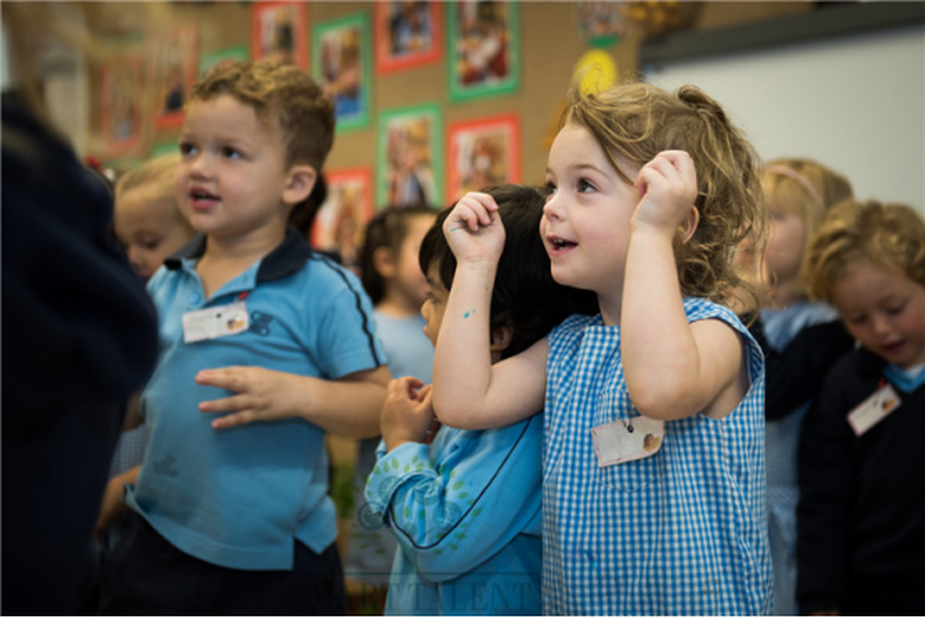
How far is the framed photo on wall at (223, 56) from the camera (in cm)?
464.1
